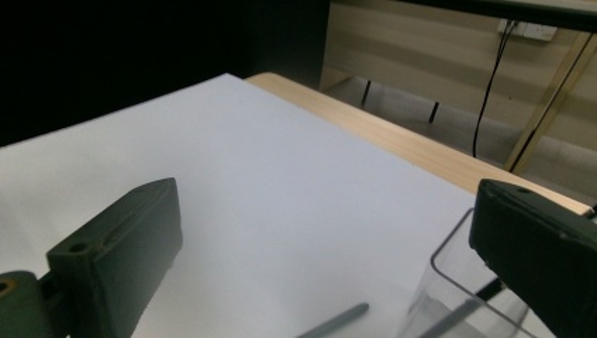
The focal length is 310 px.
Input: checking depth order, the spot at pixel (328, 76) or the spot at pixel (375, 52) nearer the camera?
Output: The spot at pixel (375, 52).
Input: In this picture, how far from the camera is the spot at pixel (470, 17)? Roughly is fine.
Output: 117 cm.
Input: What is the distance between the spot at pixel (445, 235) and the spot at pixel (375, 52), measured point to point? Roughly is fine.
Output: 140 cm.
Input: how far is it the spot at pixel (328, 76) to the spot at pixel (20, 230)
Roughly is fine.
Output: 189 cm.
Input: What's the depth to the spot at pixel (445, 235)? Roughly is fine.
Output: 29 cm.
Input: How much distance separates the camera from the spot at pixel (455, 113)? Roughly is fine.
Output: 184 cm.
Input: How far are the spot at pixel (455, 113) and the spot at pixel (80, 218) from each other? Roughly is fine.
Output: 197 cm.
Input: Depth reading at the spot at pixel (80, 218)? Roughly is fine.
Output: 30 cm.
